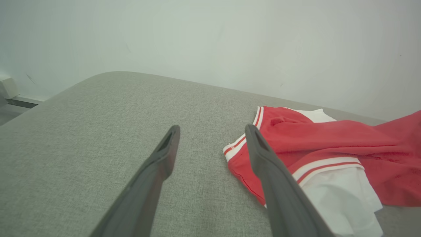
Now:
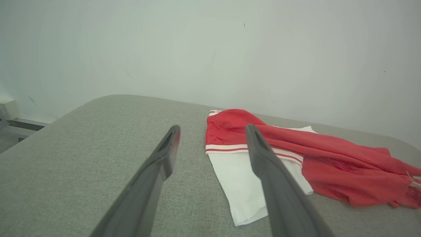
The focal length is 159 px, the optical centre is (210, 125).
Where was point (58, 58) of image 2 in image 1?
[54, 31]
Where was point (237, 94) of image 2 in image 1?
[244, 74]
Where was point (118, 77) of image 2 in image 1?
[119, 53]
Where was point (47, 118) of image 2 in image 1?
[46, 95]
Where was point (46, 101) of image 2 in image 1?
[44, 78]
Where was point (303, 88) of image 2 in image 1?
[314, 70]
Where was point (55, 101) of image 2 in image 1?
[53, 79]
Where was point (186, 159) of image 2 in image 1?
[194, 137]
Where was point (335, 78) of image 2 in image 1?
[349, 60]
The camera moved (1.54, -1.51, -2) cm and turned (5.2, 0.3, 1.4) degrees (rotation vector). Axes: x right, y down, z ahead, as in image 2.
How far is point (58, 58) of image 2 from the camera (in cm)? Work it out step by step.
Same point in image 1: (54, 31)
Lens distortion: too large to triangulate
Estimated depth ≈ 58.2 cm
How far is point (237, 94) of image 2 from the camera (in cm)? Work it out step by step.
Same point in image 1: (244, 74)
Lens distortion: small
Corrected for the turn = (244, 74) rotated by (-5.2, -0.3, -1.4) degrees = (241, 89)
Parallax in y = 89 - 94 = -5 px, too small to triangulate
Estimated depth ≈ 63.1 cm
